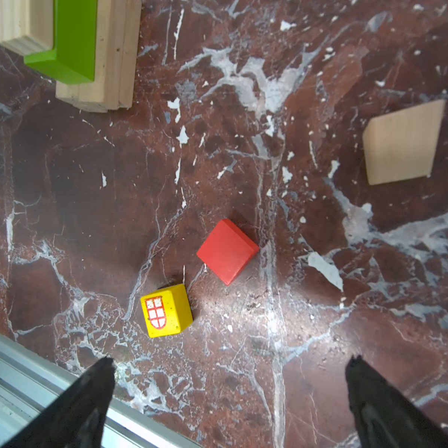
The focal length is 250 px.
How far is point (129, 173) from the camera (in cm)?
21.1
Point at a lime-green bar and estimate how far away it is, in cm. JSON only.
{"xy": [72, 42], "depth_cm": 16.2}
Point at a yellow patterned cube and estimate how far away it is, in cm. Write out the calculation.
Location: (166, 310)
Endpoints: (144, 317), (190, 306)
Size in pixels = sqrt((190 - 144)^2 + (317 - 306)^2) = 47 px
Real size ≈ 3.4 cm
Depth = focal length * real size / size in pixels = 250 * 3.4 / 47 = 18.1 cm
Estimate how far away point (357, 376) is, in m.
0.086
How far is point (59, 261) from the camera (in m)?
0.247
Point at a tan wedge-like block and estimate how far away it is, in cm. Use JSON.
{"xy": [402, 141], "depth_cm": 12.7}
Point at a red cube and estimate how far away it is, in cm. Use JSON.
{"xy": [227, 250], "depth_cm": 16.7}
